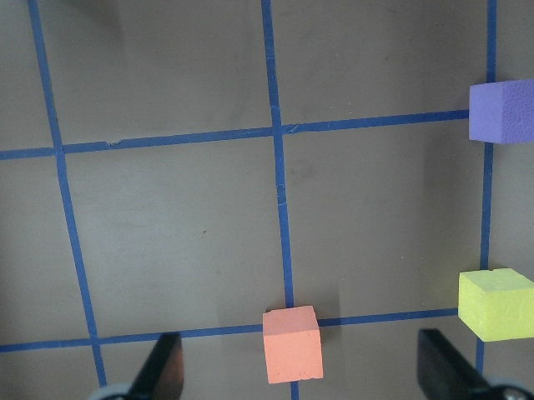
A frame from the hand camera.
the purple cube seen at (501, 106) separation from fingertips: 33.2 cm
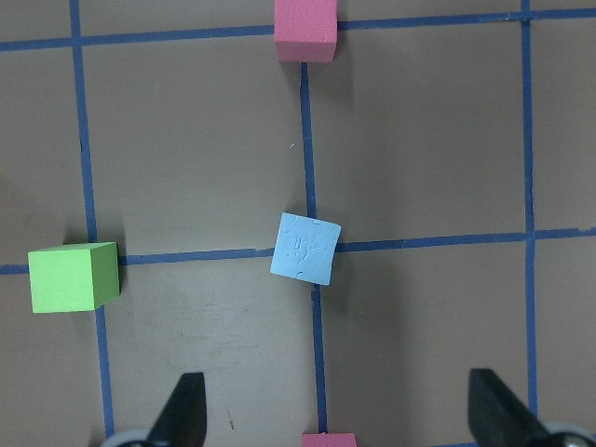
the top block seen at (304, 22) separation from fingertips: 34.5 cm
